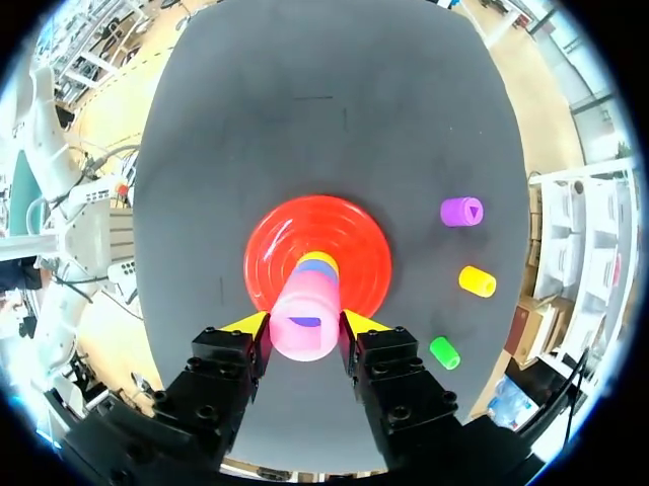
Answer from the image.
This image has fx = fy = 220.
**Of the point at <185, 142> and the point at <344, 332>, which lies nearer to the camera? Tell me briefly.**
The point at <344, 332> is closest.

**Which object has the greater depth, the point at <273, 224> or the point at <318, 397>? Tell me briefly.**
The point at <318, 397> is deeper.

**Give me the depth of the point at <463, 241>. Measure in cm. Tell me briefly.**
About 23.6 centimetres from the camera.

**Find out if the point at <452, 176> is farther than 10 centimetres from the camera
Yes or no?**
Yes

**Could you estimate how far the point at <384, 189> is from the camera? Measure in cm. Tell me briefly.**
24.1 centimetres.

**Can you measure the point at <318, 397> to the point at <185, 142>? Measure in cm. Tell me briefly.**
Approximately 44.0 centimetres.

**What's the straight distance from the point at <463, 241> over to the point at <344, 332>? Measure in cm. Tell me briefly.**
About 23.5 centimetres.

